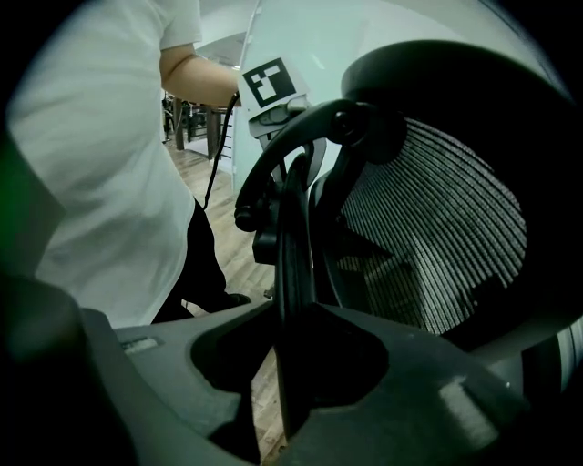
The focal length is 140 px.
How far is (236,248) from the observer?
4.358 feet

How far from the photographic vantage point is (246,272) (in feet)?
3.865

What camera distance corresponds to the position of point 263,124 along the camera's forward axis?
0.164 meters

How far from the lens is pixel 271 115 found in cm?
15.2

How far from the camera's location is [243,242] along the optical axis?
137.8cm

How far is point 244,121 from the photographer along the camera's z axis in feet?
3.885
